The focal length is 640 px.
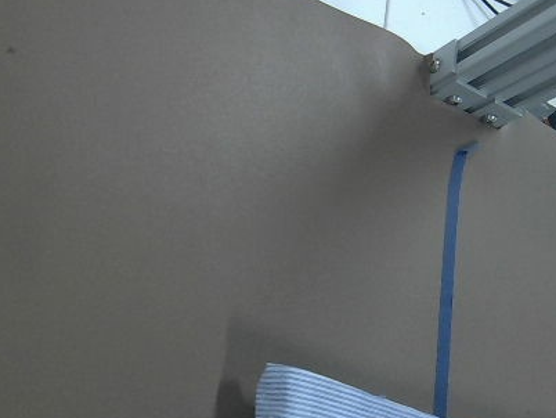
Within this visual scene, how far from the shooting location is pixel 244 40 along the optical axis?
0.372 meters

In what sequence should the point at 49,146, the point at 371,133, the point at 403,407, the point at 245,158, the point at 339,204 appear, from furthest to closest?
the point at 371,133, the point at 339,204, the point at 245,158, the point at 403,407, the point at 49,146

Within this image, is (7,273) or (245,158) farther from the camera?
(245,158)

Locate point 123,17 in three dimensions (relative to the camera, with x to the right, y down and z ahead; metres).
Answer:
(-0.080, -0.100, 0.334)

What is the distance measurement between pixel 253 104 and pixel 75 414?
0.190 meters

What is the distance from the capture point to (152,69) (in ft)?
1.100

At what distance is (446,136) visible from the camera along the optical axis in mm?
437

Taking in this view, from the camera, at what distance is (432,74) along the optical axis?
17.17 inches

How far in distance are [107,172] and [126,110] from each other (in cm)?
3.6

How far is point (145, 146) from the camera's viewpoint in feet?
1.053

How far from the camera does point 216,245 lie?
327 mm

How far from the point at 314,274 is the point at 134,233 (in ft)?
0.342

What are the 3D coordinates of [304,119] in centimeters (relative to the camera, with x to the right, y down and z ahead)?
(1.5, -5.2, 38.0)

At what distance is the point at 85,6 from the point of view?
325mm

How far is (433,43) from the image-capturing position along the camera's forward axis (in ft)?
2.063

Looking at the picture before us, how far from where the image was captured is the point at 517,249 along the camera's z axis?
17.57 inches

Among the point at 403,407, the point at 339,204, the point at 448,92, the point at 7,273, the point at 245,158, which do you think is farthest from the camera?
the point at 448,92

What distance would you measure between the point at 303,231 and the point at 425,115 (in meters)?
0.133

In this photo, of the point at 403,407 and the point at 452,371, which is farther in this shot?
the point at 452,371

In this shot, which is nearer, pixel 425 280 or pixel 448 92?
pixel 425 280

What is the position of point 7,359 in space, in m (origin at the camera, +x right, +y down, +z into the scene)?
(-0.113, 0.063, 0.260)

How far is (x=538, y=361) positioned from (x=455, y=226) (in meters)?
0.104

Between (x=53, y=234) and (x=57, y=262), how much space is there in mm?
13
